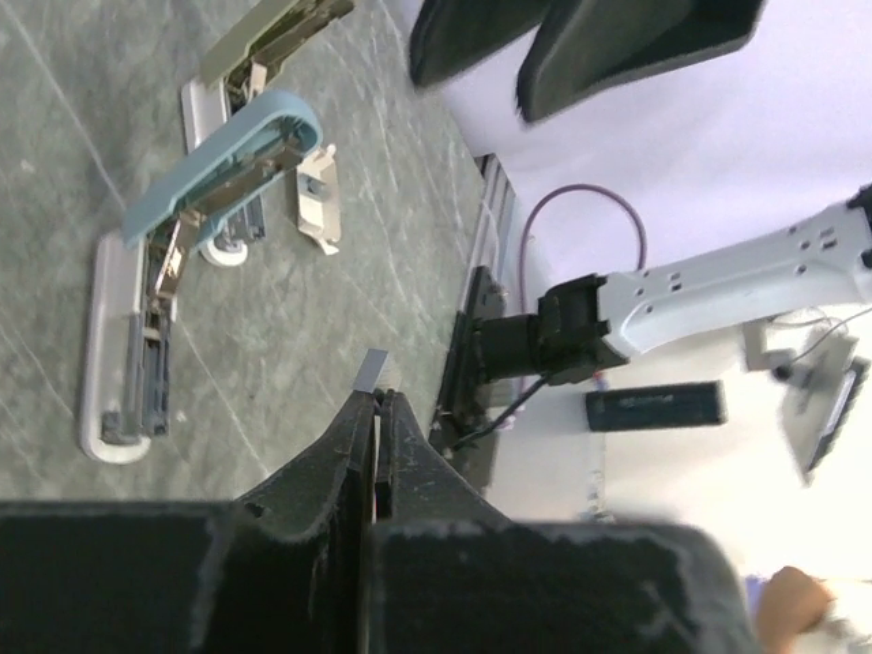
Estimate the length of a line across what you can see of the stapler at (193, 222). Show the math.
Real size: about 16.2 cm
Endpoints: (80, 438), (262, 92)
Size in pixels = sqrt((262 - 80)^2 + (438 - 92)^2) = 391 px
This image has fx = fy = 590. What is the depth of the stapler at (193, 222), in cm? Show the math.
Distance = focal length * real size / size in pixels = 590 * 16.2 / 391 = 24.4 cm
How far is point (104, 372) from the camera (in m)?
0.256
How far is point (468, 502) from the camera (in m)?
0.080
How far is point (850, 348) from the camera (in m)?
0.713
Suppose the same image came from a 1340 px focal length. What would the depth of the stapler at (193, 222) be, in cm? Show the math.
Distance = focal length * real size / size in pixels = 1340 * 16.2 / 391 = 55.5 cm
